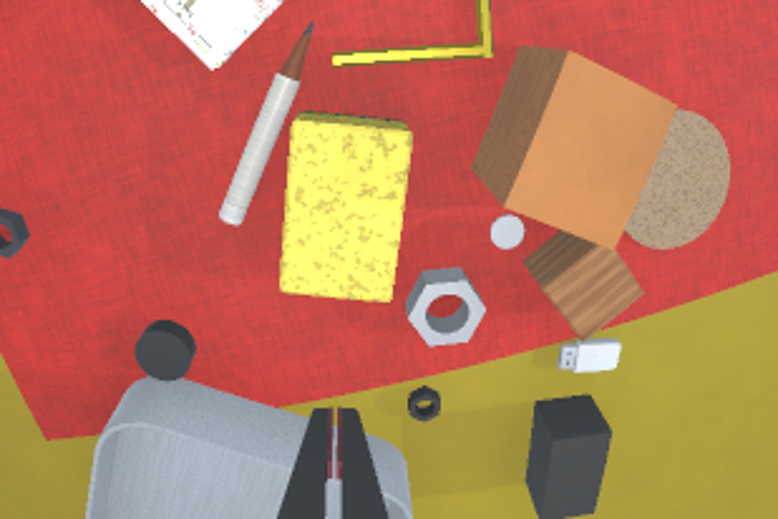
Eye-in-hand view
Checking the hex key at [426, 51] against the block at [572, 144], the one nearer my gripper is the block.
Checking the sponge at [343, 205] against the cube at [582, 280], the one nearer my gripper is the sponge.
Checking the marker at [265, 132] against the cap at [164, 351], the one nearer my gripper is the marker.
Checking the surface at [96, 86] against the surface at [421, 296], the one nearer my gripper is the surface at [421, 296].
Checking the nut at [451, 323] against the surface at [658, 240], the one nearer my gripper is the nut at [451, 323].
